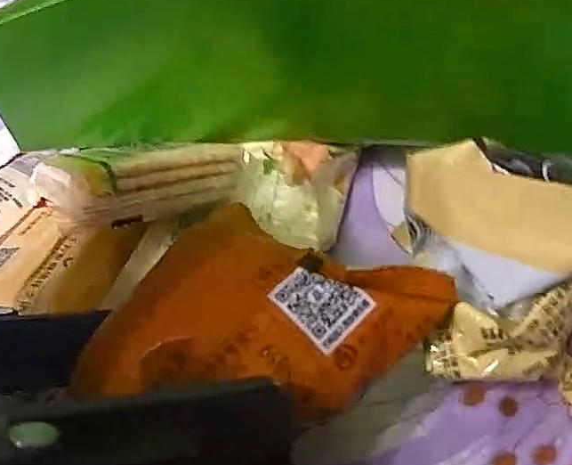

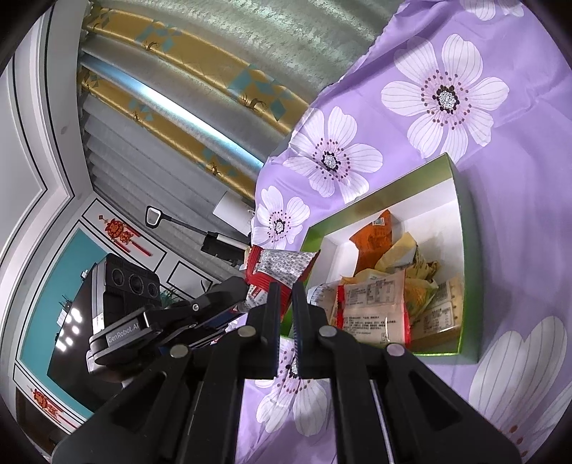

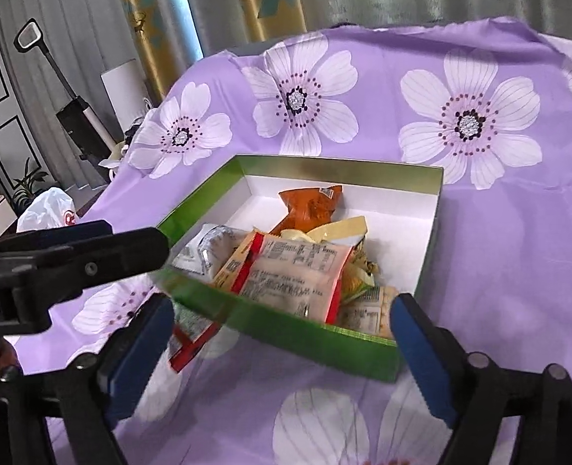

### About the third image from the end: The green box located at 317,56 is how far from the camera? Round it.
about 17 centimetres

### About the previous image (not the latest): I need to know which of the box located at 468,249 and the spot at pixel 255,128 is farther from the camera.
the spot at pixel 255,128

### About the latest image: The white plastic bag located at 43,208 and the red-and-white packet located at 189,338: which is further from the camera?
the white plastic bag

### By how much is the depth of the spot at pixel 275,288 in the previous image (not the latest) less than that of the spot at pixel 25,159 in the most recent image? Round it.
159 centimetres

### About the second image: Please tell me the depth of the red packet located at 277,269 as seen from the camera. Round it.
about 15 centimetres

